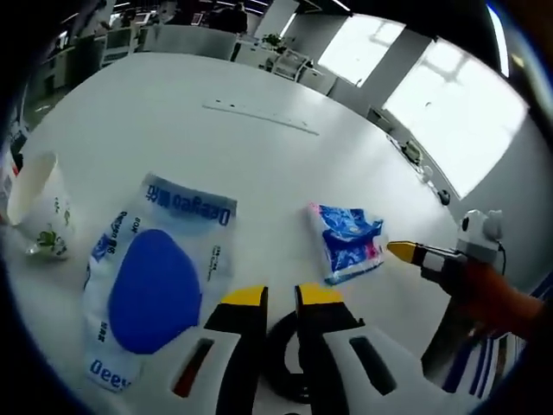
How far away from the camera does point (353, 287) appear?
20.4cm

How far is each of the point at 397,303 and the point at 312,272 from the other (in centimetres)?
17.2

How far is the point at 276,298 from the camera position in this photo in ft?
0.517

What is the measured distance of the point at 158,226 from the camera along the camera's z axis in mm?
136

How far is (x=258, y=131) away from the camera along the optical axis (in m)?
0.321

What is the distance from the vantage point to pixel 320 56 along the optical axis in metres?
3.098

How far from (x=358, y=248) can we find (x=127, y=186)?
0.297m

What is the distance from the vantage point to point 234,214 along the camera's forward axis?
0.169m

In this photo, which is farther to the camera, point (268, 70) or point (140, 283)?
point (268, 70)

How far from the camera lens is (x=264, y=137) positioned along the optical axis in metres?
0.318

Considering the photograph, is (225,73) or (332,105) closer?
(225,73)

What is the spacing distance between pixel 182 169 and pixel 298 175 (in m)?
0.174

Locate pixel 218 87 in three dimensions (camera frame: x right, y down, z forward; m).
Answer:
(-0.167, -0.309, 0.384)

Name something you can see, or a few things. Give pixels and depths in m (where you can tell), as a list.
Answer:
- small blue tissue pack (349, 242): 0.221 m
- white table (172, 130): 0.225 m
- white paper cup (40, 207)
- coiled black cable (284, 367)

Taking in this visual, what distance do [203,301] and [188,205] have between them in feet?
0.282

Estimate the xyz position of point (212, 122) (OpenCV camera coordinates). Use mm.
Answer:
(-120, -146, 279)

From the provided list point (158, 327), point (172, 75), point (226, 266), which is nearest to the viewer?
point (158, 327)

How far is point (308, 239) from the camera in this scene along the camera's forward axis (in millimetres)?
220
